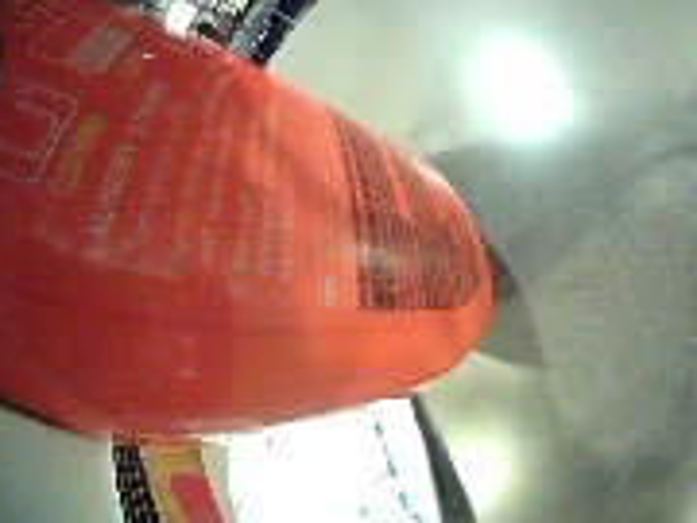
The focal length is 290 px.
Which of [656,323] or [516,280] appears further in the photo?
[516,280]

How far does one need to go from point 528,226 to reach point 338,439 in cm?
15.9

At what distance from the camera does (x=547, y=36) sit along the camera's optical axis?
95mm

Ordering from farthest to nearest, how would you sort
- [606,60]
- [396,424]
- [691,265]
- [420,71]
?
[420,71] > [396,424] > [606,60] > [691,265]

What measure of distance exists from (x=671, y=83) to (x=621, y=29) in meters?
0.040

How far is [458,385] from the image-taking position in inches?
4.72

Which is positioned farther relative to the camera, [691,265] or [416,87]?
[416,87]

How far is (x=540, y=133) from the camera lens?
0.099 meters

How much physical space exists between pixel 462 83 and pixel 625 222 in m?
0.115

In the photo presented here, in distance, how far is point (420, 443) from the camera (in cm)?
12.4

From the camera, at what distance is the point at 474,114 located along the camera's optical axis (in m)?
0.126

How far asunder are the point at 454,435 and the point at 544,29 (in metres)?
0.210

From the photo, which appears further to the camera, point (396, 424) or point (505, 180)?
point (396, 424)

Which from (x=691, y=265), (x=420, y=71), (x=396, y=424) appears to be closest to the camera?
(x=691, y=265)

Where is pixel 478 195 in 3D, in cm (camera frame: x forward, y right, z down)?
(12.1, 5.8, -3.0)

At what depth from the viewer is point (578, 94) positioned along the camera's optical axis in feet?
0.276

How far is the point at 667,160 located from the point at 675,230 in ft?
0.089

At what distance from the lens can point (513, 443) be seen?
0.097 meters

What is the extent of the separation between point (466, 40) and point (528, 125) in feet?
0.269

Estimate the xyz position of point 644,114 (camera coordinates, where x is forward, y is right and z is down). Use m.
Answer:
(0.063, 0.109, -0.056)

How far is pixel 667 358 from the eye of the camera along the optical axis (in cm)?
5.5

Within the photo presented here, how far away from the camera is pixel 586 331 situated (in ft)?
0.261

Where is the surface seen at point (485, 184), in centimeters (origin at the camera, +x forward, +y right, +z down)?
(11.8, 6.1, -3.5)
